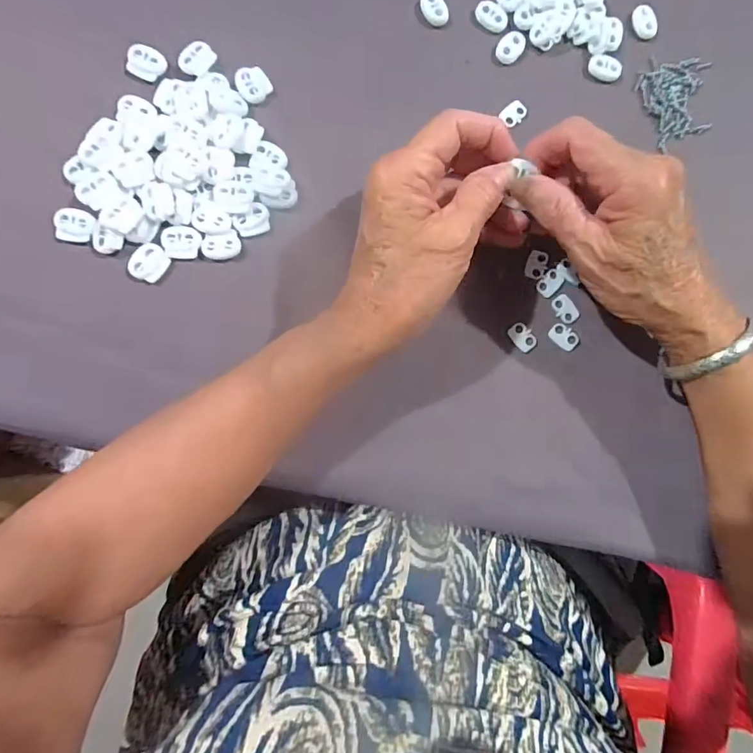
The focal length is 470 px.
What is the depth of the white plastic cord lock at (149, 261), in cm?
27.6
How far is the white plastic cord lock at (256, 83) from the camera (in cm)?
29.1
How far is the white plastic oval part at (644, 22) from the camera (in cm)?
31.9
